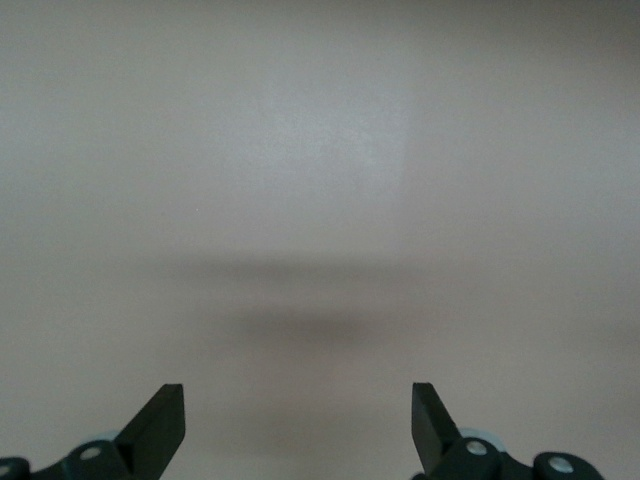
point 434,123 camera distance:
51.1 cm
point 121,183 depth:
51.1 cm
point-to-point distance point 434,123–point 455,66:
7.7 cm
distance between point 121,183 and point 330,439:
46.4 cm
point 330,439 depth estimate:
56.5 cm
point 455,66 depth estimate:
50.2 cm
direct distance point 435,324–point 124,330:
43.6 cm
